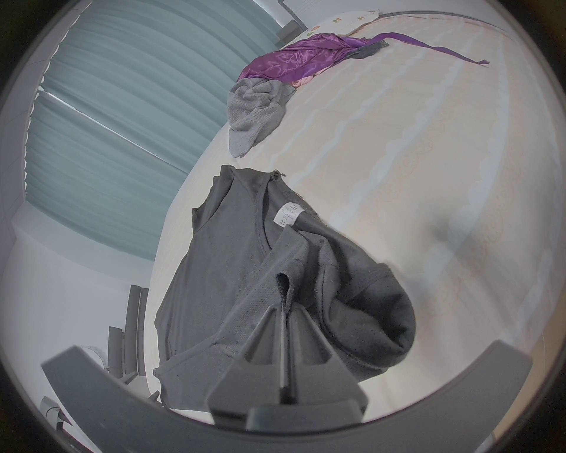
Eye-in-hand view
| the point at 388,261 z distance from camera | 9 cm |
| Euclidean the point at 291,129–the point at 303,159 | 10 cm |
| lens-to-point at 188,306 distance | 24 cm |
| dist the point at 188,306 to the point at 388,261 | 31 cm |
| the point at 164,304 depth | 35 cm |
| foreground pick, the point at 291,129 vs the point at 358,298 | The point at 358,298 |
| lens-to-point at 303,159 distance | 19 cm |
